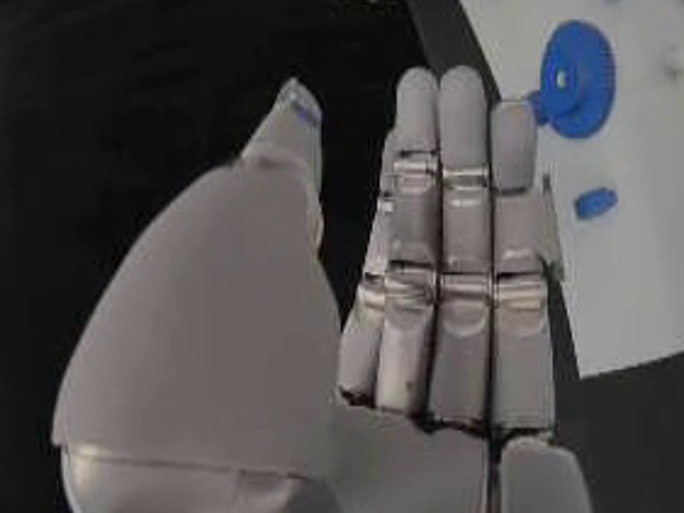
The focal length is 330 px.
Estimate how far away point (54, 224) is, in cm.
63.5
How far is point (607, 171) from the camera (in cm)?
15.4
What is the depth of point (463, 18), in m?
0.33
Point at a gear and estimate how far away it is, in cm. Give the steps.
Pixel: (578, 76)
Edges: (576, 20), (576, 139)
Size in pixels = 139 − 20 = 119 px
Physical size ≈ 6.0 cm
Depth = focal length × physical size ÷ size in pixels = 330 × 6.0 ÷ 119 = 16.6 cm
